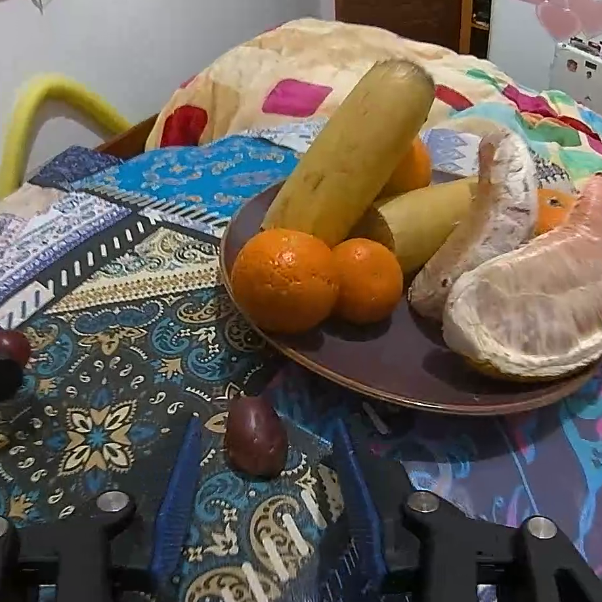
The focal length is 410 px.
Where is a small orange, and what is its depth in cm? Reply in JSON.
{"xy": [283, 276], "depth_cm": 12.7}
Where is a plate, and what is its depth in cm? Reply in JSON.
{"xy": [397, 358], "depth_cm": 14.6}
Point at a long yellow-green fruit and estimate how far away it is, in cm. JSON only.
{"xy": [371, 130], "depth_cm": 14.4}
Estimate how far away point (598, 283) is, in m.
0.11
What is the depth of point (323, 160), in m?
0.15
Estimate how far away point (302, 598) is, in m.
0.10
